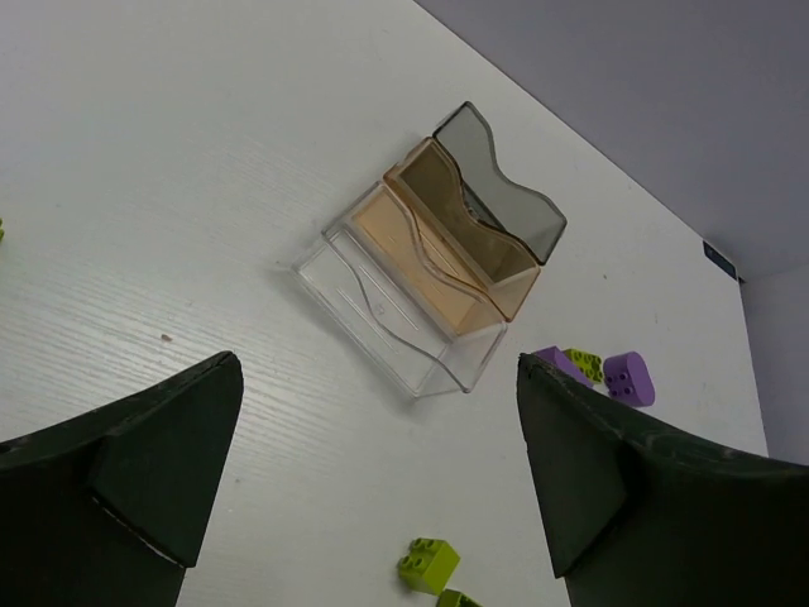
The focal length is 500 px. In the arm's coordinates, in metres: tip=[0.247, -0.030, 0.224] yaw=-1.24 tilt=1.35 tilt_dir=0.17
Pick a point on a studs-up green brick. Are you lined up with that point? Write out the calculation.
Studs-up green brick: pixel (425, 569)
Where the gripper would land if it went straight down: (193, 446)
Offset right in the picture ~ 0.160 m
Offset up in the picture ~ -0.073 m
Picture right, in the arm's axes = (cos(yaw), sin(yaw)) = (cos(-1.24), sin(-1.24)) = (0.325, -0.946)
Picture up, in the arm's axes = (-sin(yaw), cos(yaw)) = (0.946, 0.325)
Move = offset right * picture right + offset up * picture up = 0.160 * (0.325, -0.946) + (-0.073) * (0.946, 0.325) = (-0.017, -0.175) m
New position = tip + move = (0.247, -0.030) + (-0.017, -0.175) = (0.230, -0.205) m
Length of the move = sqrt((-0.017)**2 + (-0.175)**2) = 0.176 m
Lined up (within 0.02 m)? 0.176 >= 0.02, so no
